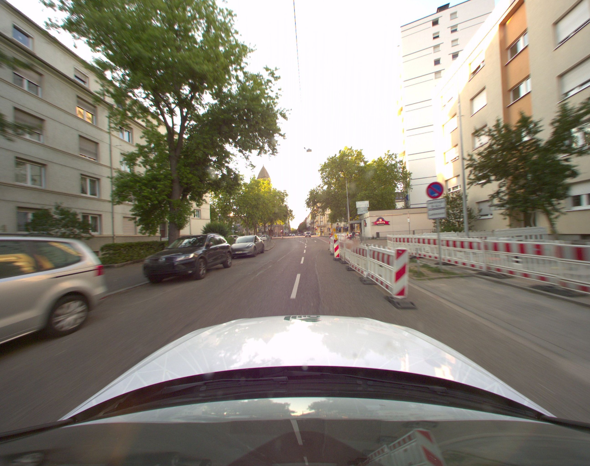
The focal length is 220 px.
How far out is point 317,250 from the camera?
63.2 feet

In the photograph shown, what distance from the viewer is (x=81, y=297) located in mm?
3966

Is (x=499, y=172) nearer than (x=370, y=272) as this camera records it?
No

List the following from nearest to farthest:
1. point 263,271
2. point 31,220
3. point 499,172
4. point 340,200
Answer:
1. point 263,271
2. point 499,172
3. point 31,220
4. point 340,200

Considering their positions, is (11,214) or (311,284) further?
(11,214)

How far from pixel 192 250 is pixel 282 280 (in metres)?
3.59

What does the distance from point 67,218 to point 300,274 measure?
14.6 meters

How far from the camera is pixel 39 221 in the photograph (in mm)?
12507

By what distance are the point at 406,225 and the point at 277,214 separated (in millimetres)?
51580

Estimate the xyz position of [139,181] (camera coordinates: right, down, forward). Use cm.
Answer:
(-959, -295, 1329)

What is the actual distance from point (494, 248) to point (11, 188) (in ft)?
78.2

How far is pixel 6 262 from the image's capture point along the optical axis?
408cm

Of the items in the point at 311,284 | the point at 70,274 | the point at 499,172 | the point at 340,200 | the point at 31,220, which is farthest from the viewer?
the point at 340,200

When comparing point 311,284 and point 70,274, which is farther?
point 311,284

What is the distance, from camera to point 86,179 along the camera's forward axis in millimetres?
17747

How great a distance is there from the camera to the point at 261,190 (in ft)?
234

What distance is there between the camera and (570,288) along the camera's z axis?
4.43 metres

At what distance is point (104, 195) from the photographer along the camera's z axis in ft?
62.3

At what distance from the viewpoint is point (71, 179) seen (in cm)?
1636

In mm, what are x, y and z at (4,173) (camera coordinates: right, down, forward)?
(-17019, -3328, 12765)

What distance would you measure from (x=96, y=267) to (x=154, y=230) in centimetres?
1282

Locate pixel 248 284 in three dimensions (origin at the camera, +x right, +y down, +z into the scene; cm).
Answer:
(-155, 162, 680)

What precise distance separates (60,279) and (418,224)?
3681 centimetres
